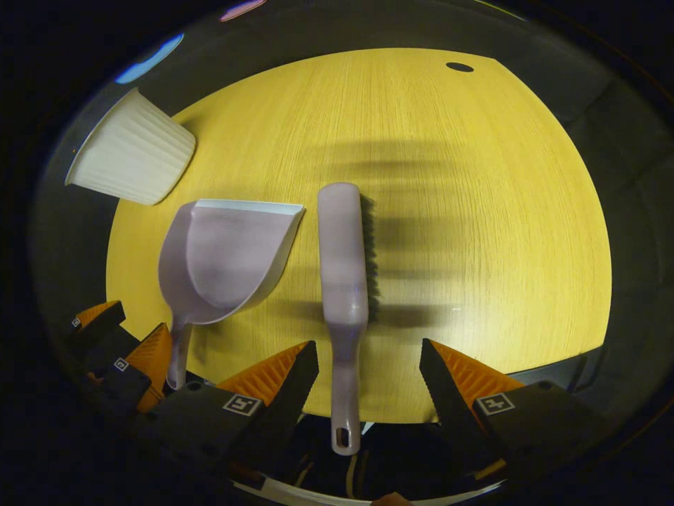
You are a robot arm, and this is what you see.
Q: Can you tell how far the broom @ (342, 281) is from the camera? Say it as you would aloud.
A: seventeen centimetres
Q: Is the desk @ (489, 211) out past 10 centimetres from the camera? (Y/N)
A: Y
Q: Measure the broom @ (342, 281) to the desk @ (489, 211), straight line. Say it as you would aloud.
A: sixteen centimetres
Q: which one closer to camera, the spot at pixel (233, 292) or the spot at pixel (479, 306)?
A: the spot at pixel (479, 306)
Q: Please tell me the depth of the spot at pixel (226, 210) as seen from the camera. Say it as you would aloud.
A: twenty-six centimetres
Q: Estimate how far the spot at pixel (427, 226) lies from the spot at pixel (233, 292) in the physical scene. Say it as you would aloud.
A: twenty-two centimetres
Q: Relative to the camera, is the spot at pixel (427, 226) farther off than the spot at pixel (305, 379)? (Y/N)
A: Y
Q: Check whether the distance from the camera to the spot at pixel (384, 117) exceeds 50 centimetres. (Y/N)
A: N
